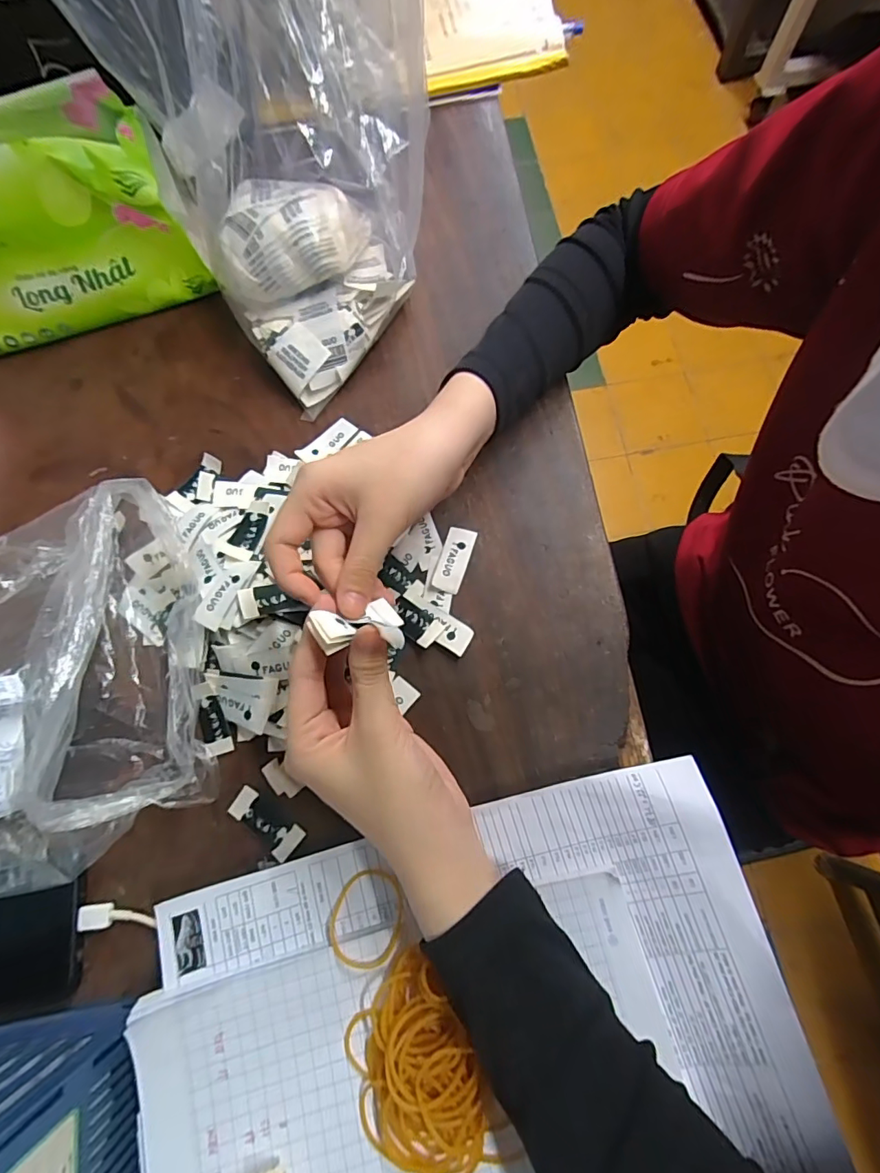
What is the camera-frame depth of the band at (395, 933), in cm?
26.5
